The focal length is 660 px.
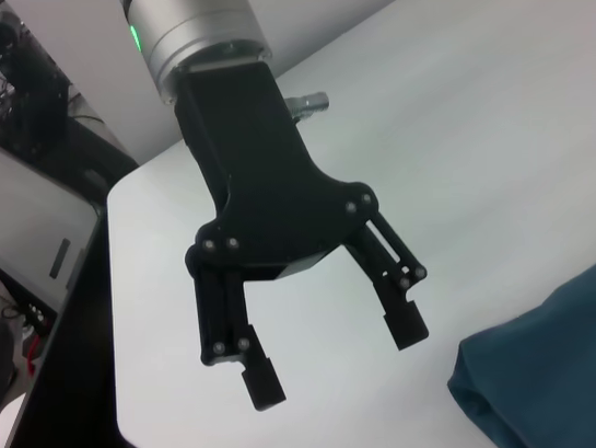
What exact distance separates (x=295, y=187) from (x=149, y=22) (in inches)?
3.62

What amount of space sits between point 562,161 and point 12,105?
1.431 m

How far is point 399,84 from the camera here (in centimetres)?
64.2

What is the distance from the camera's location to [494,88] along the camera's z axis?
557 millimetres

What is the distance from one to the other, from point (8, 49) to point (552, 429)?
4.712ft

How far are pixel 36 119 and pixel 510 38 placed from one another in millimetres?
1339

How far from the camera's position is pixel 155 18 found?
27.1cm

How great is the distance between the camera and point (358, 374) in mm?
409

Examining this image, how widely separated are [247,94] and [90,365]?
494 mm

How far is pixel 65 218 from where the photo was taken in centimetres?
186.7

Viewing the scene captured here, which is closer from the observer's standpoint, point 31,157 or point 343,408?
point 343,408

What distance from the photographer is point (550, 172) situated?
0.451 meters

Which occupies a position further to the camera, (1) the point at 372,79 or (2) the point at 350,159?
(1) the point at 372,79

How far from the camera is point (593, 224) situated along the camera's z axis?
1.315ft

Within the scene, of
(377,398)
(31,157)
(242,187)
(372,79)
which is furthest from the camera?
(31,157)

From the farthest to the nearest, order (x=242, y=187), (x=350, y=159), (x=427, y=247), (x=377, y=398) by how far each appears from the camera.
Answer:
1. (x=350, y=159)
2. (x=427, y=247)
3. (x=377, y=398)
4. (x=242, y=187)

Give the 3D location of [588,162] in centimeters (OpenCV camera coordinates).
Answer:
(19.3, -4.1, 43.9)

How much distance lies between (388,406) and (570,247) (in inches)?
5.72

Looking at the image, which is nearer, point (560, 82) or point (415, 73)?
point (560, 82)

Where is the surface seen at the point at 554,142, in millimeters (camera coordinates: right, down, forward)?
(183, -58, 470)

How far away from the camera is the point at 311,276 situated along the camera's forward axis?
0.501 meters

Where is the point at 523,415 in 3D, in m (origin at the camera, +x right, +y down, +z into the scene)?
(0.096, 0.081, 0.280)

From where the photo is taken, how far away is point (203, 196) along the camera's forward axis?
0.678 metres
